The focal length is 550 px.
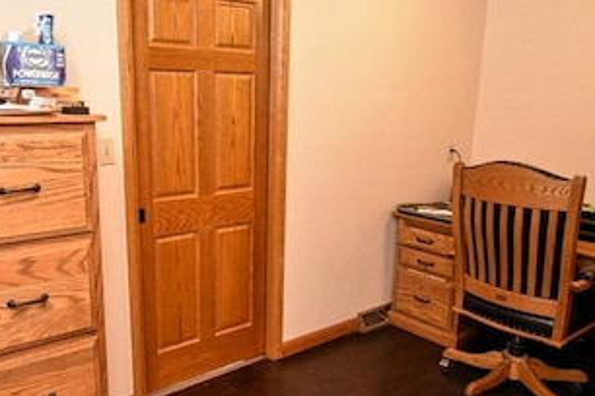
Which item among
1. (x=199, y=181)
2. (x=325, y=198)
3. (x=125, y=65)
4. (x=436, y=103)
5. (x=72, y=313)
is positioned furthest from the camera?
(x=436, y=103)

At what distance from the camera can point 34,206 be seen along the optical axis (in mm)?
1460

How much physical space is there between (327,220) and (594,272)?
1286 mm

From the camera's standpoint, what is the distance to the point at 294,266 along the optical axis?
3013 mm

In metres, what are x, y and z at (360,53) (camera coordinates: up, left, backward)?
(0.78, -0.33, -3.13)

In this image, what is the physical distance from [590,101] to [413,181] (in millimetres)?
1073

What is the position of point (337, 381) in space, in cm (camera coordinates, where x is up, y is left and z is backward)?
(-94, -19, -283)

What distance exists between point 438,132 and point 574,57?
0.85 metres

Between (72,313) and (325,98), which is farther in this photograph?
(325,98)

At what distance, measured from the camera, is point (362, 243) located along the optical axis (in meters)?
3.38

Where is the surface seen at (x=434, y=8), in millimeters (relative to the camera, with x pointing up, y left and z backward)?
(1125, -798, -3506)

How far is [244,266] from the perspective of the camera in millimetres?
2878

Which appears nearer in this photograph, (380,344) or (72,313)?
(72,313)

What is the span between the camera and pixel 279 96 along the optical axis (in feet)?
9.04

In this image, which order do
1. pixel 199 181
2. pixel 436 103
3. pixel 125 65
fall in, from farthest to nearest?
pixel 436 103 > pixel 199 181 > pixel 125 65

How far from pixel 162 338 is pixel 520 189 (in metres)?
1.73

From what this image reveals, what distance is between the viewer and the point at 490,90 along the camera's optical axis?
12.8 feet

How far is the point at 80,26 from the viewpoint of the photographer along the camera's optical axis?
2040mm

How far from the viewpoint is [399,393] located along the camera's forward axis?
2.75 meters

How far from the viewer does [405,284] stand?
3464 mm

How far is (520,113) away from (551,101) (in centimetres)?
20

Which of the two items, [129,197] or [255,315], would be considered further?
[255,315]

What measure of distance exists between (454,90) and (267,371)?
2.19 meters
